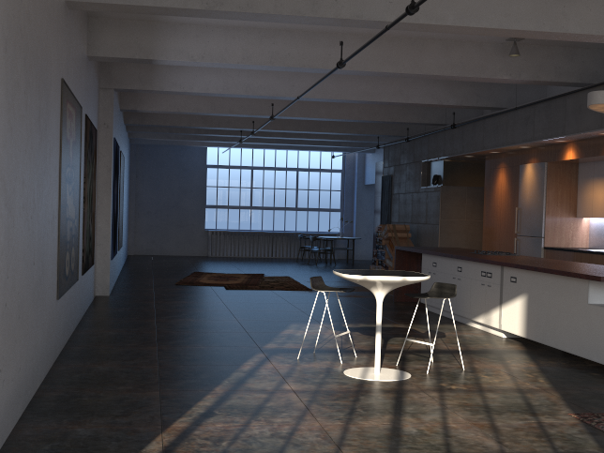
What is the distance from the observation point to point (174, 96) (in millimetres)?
16772

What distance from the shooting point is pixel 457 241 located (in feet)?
57.2

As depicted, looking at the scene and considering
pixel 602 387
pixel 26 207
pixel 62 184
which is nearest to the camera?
pixel 26 207

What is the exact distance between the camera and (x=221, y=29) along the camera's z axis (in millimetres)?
11172

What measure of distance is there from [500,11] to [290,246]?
19.0m

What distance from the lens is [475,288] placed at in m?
11.2

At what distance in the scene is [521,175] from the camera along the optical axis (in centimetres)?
1463

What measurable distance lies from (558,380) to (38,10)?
5.53 m

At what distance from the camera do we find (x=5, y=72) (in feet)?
15.8

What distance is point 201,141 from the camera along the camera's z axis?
23.6 m

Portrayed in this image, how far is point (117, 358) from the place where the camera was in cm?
807

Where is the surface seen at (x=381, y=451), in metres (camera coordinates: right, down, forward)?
(0.50, 1.41, 5.19)

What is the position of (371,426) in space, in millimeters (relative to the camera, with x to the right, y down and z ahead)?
(489, 1399, 5810)

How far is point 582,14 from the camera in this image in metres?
8.97

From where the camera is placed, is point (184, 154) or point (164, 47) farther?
point (184, 154)

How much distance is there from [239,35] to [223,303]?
4.38m

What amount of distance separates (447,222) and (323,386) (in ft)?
35.4

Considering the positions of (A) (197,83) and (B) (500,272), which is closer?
(B) (500,272)

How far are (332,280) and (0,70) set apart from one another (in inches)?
560

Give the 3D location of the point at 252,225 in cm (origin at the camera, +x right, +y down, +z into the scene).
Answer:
(-164, -3, 2750)

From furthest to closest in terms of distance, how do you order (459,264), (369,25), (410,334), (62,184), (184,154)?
(184,154), (459,264), (410,334), (369,25), (62,184)

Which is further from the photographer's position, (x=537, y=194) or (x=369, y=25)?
(x=537, y=194)

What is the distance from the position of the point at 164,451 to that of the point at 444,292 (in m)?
4.00
